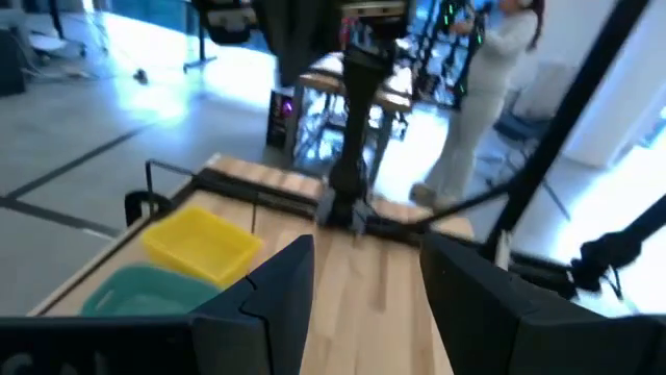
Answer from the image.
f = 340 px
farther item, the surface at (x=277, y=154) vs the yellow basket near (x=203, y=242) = The surface at (x=277, y=154).
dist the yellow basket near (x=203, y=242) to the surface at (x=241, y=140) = 258 centimetres.
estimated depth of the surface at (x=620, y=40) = 53 centimetres.
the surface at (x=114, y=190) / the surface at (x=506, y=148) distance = 400 centimetres.
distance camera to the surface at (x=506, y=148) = 406 centimetres.
